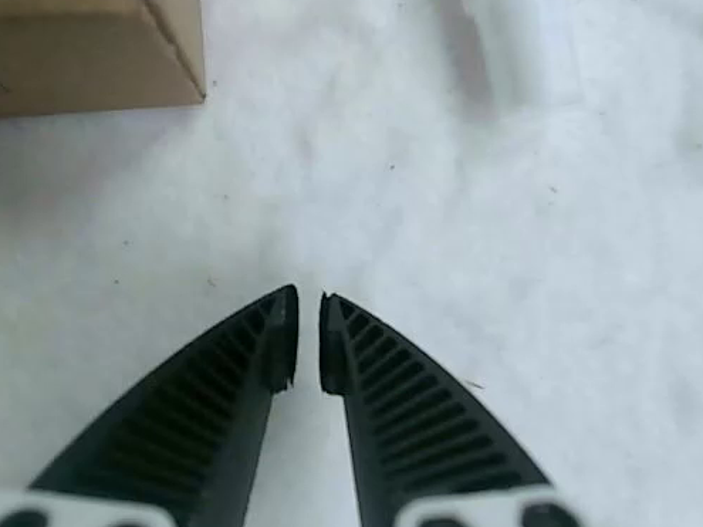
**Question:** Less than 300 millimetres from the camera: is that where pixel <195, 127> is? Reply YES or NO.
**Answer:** YES.

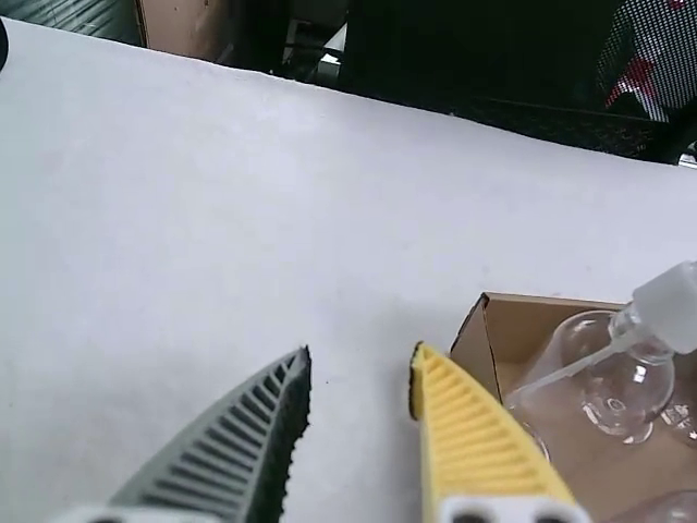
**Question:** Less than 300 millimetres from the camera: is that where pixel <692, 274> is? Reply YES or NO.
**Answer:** YES.

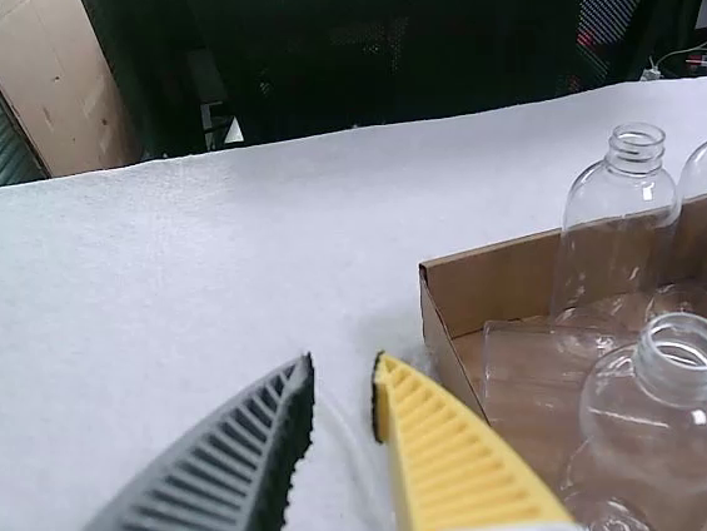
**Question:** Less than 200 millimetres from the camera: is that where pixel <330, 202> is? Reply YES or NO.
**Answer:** NO.

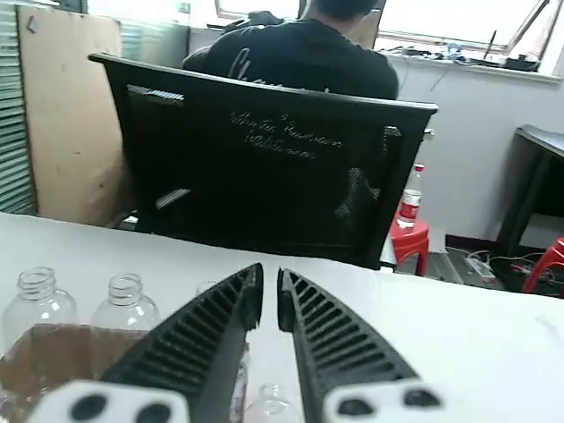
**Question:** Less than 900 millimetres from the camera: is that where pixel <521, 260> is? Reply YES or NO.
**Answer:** NO.

